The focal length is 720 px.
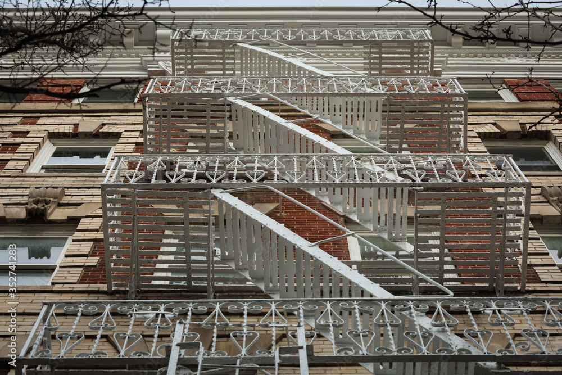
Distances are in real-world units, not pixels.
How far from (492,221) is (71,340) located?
6918mm

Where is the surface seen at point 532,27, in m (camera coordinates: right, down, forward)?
(8.15, -5.17, 23.20)

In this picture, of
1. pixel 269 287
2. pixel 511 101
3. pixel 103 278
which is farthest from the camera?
pixel 511 101

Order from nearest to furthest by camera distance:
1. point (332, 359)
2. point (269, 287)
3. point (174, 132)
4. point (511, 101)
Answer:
point (332, 359) < point (269, 287) < point (174, 132) < point (511, 101)

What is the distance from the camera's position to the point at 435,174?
11.6 m

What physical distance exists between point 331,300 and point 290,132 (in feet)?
18.2

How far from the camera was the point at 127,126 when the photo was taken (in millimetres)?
18250

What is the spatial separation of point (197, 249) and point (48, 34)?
7.36 metres

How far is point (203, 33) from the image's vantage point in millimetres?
18266

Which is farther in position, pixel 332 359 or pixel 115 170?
pixel 115 170

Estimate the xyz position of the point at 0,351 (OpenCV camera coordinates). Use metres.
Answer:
(-4.28, 2.51, 10.94)

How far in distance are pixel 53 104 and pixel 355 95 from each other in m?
8.88

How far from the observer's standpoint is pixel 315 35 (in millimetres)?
18453

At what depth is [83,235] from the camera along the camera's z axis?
45.7 ft

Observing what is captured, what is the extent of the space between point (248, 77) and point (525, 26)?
12.0 meters

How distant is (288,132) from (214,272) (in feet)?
10.7

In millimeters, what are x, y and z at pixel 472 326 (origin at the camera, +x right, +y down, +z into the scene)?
(3081, 2237, 11500)

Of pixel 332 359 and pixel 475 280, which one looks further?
pixel 475 280

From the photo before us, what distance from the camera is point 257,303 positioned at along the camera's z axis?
8.82 m

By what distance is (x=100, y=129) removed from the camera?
18.2 m

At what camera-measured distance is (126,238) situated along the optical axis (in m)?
11.8

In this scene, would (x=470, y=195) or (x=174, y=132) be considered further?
(x=174, y=132)

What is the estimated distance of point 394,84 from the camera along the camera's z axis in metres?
15.2
